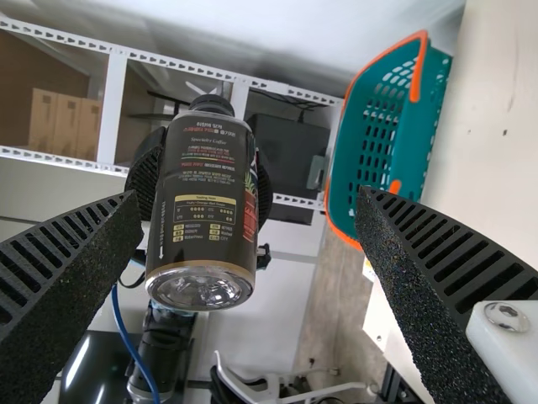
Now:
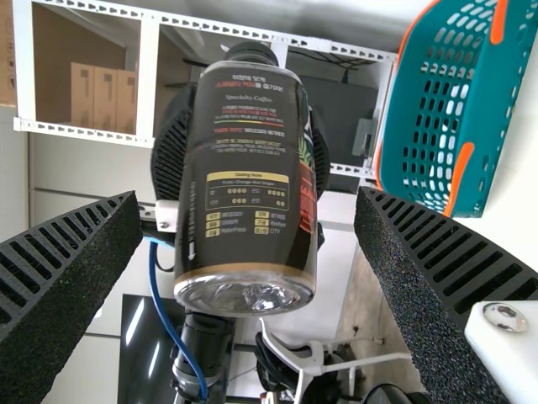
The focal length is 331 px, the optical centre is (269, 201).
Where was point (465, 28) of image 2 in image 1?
[397, 85]
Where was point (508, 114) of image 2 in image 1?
[428, 158]
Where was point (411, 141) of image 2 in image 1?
[355, 178]
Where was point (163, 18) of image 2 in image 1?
[131, 54]
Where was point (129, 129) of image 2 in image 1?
[89, 155]
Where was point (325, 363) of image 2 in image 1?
[281, 395]
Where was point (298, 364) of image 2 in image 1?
[252, 397]
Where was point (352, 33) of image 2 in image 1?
[308, 78]
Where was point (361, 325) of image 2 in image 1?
[317, 357]
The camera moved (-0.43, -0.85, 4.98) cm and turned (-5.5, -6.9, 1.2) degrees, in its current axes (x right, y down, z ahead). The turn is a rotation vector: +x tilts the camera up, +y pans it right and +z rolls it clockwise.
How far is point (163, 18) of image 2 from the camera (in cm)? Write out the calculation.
Same point in image 1: (131, 54)
Lens distortion: small
Without the rotation = (131, 54) rotated by (5.5, 6.9, -1.2) degrees = (167, 24)
Parallax in y = 24 - 18 = 6 px, too small to triangulate
Estimated depth ≈ 96.3 cm
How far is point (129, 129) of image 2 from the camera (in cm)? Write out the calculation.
Same point in image 1: (89, 155)
Lens distortion: small
Without the rotation = (89, 155) rotated by (5.5, 6.9, -1.2) degrees = (134, 129)
Parallax in x = 134 - 129 = 5 px, too small to triangulate
Estimated depth ≈ 107.3 cm
